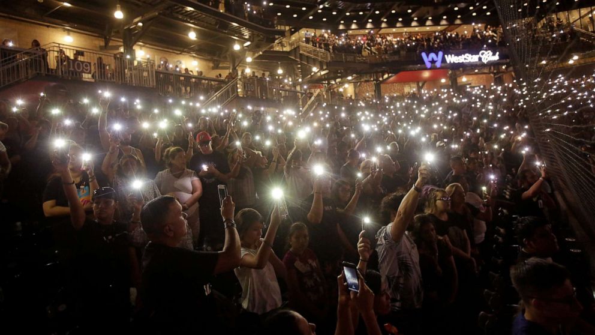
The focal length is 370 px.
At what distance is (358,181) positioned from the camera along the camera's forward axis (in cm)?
480

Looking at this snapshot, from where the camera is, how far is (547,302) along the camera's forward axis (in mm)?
2158

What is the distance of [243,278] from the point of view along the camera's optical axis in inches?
123

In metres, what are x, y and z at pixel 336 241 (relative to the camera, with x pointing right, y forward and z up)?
(0.47, 4.41, -0.89)

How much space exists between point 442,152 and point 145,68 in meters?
10.9

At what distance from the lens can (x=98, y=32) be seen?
54.2 feet

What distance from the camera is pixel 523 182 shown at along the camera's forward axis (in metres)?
6.06

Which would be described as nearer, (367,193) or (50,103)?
(367,193)

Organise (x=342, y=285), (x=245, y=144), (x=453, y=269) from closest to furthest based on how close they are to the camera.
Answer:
(x=342, y=285) < (x=453, y=269) < (x=245, y=144)

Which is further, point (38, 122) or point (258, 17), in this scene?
point (258, 17)

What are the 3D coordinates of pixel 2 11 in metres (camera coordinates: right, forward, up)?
(-10.66, 13.26, 5.64)

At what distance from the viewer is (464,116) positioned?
15.5m

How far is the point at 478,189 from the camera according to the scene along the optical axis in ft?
23.0

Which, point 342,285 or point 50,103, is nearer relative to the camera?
point 342,285

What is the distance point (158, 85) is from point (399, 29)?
29517 mm

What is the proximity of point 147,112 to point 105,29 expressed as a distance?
28.8ft

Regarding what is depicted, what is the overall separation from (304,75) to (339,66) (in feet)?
11.9

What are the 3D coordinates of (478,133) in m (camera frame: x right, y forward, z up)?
(6.07, 12.30, 1.13)

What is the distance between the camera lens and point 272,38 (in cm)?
2050

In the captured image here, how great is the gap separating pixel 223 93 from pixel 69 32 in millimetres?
7114

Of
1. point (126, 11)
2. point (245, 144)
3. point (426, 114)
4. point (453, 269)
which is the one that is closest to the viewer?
point (453, 269)

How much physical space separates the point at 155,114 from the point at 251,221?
7.30 meters

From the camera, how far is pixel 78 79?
11750 millimetres
